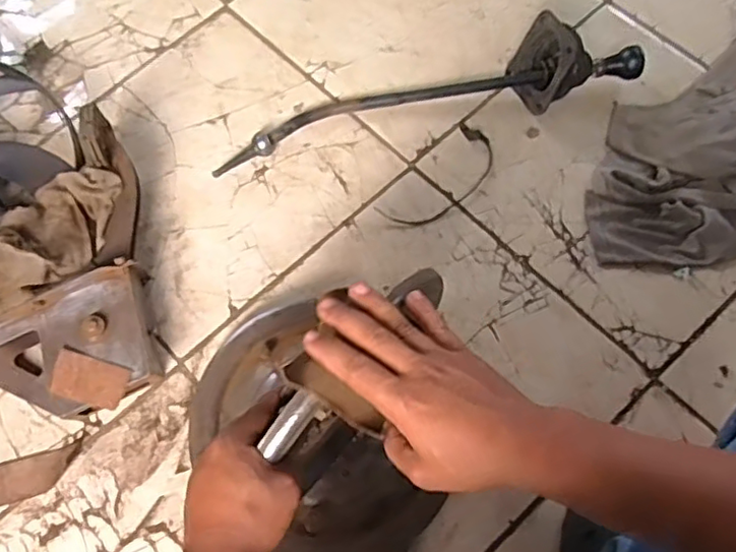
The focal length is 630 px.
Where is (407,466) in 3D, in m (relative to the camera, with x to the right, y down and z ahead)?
(0.024, 0.125, 0.405)

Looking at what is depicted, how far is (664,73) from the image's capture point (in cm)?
91.9

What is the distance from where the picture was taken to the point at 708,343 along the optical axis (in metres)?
0.767

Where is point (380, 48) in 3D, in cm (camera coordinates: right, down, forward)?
(1.4, -32.1, 92.5)

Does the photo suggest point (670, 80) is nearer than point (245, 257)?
No

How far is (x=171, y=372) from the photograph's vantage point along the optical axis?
749 millimetres

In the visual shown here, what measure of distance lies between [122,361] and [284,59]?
0.494m

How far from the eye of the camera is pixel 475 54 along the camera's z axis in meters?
0.927

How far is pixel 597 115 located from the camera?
0.895 meters

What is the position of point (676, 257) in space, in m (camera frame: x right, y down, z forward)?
(0.374, -0.019, 0.802)

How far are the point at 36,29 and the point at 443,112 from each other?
621 mm

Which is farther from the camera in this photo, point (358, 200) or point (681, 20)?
point (681, 20)

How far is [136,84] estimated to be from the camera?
905mm

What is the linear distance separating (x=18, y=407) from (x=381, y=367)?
554mm

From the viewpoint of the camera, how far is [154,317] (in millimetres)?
775

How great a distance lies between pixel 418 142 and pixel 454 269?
191mm

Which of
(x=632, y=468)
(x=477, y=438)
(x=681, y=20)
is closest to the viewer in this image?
(x=632, y=468)

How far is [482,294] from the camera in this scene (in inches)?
31.23

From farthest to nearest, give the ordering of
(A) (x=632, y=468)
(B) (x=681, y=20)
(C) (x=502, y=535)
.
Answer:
(B) (x=681, y=20) → (C) (x=502, y=535) → (A) (x=632, y=468)

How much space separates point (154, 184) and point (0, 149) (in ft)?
0.629

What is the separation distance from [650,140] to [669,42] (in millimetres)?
175

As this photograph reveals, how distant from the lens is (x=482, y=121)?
2.905ft

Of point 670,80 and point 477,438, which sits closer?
point 477,438
